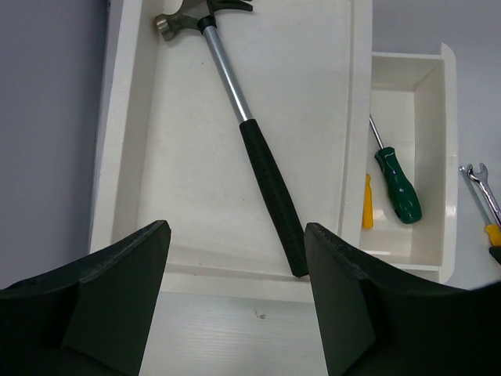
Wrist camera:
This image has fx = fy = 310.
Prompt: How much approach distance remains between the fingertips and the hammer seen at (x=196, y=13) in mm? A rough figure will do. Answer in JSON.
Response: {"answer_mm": 188}

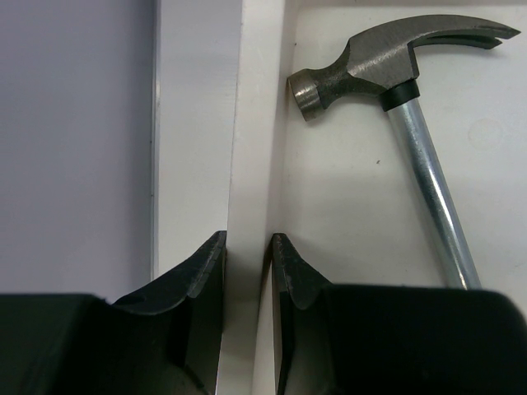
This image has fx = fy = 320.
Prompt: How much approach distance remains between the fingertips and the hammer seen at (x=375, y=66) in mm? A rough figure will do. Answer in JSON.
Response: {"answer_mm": 32}

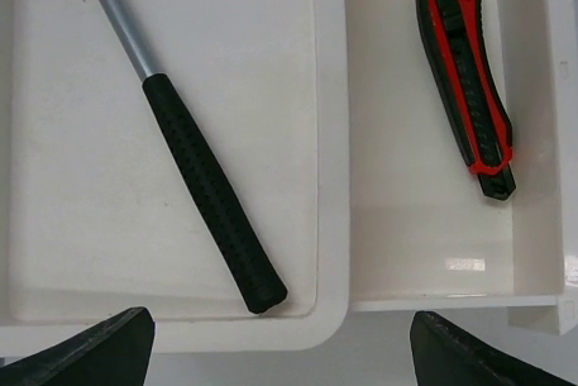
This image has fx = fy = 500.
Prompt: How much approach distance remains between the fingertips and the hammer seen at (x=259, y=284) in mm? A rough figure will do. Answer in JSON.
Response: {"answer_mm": 58}

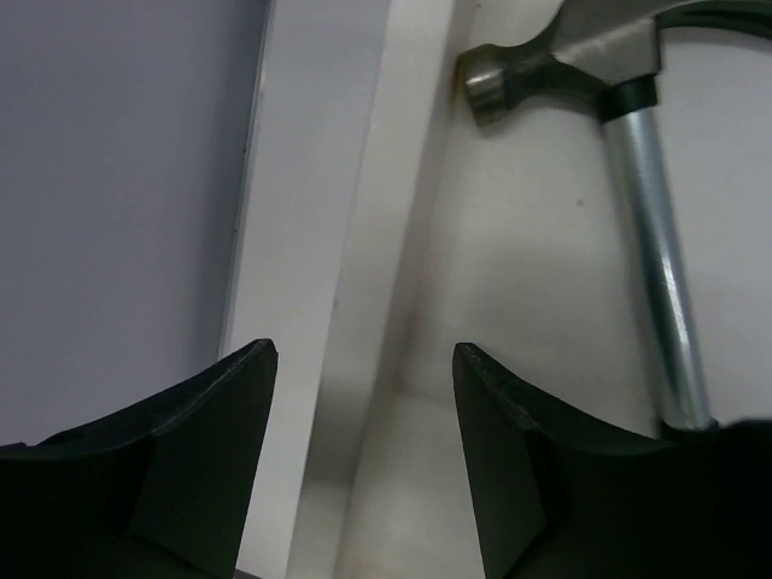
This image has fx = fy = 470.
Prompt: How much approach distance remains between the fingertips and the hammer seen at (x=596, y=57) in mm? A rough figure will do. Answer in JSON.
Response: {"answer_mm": 36}

